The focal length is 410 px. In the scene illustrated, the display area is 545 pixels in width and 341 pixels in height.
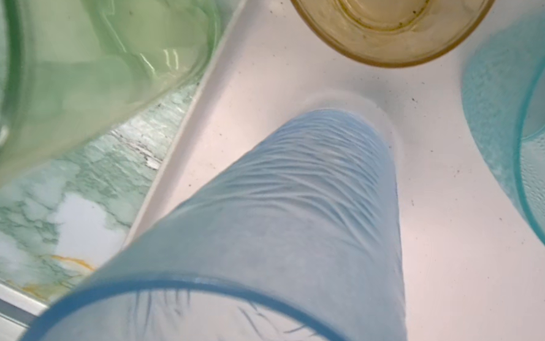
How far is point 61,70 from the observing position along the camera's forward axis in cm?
10.0

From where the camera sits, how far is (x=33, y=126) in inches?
3.87

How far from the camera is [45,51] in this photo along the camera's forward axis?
0.309 feet

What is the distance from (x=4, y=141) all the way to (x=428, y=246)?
193 millimetres

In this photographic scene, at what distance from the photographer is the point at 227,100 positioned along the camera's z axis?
22.5 centimetres

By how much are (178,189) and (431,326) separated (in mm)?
163

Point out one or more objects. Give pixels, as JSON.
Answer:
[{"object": "frosted blue glass", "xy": [253, 252]}]

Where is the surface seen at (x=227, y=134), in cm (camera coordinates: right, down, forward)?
(-2.0, -1.8, 23.0)

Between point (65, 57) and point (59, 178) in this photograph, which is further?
point (59, 178)

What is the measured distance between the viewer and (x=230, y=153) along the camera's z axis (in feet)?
0.762

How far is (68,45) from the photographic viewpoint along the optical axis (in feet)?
0.333

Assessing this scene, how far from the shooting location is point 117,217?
0.854 feet

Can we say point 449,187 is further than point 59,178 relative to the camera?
No

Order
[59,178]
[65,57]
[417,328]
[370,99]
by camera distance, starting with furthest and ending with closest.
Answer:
[59,178]
[417,328]
[370,99]
[65,57]

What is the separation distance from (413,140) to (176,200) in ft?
0.430

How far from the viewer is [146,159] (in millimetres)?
247

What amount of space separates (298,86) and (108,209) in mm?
123

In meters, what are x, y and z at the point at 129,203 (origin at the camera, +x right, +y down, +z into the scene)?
(-0.072, 0.016, 0.256)
